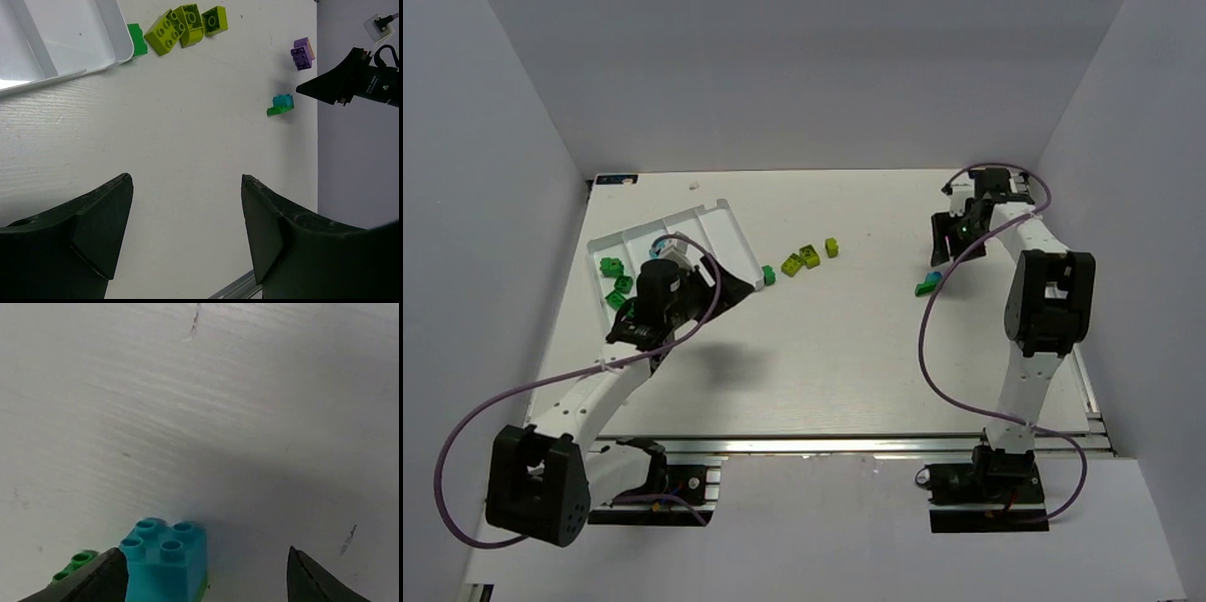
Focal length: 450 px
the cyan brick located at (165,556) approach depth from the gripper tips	1.1 centimeters.
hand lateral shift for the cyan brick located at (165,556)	1.6 centimeters to the left.
